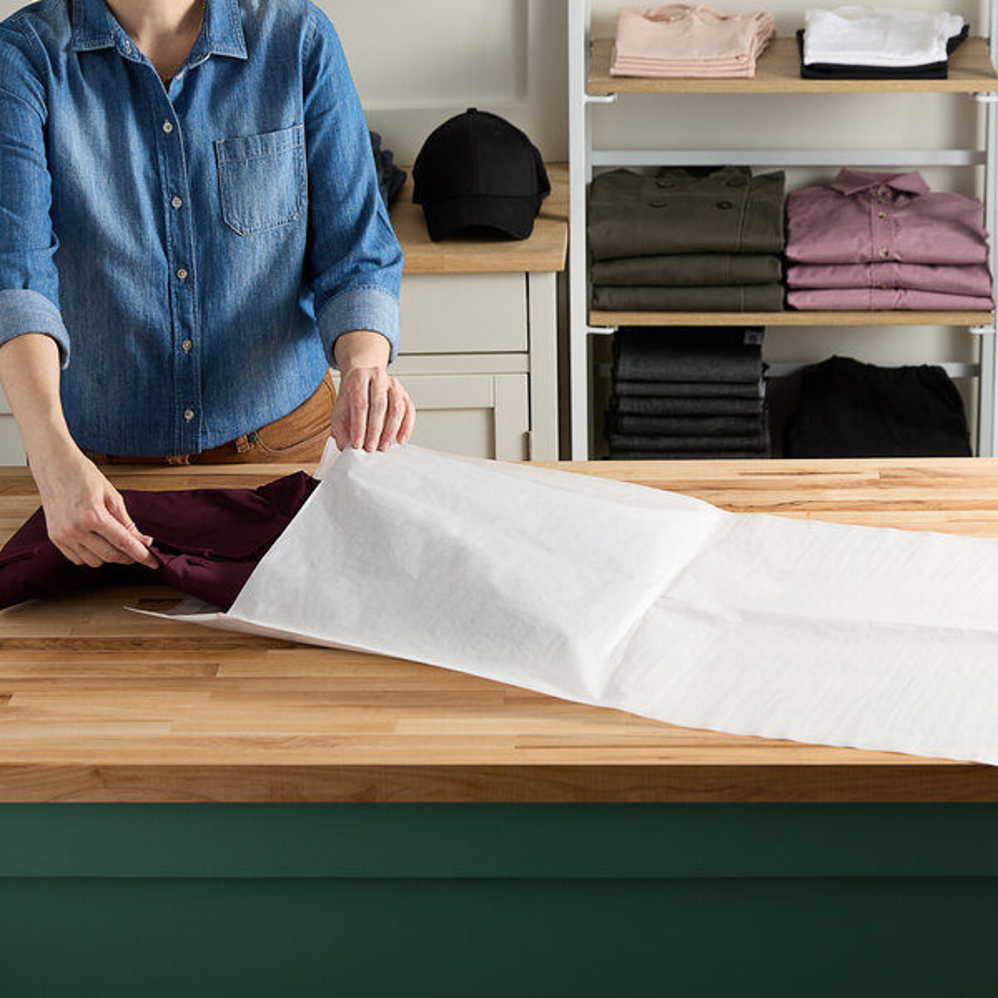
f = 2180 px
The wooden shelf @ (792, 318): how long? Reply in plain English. Measured end to end, the wooden shelf @ (792, 318) is approximately 0.66m.
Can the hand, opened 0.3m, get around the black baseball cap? Yes.
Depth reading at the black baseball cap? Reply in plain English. The distance between the lens and the black baseball cap is 3.43m.
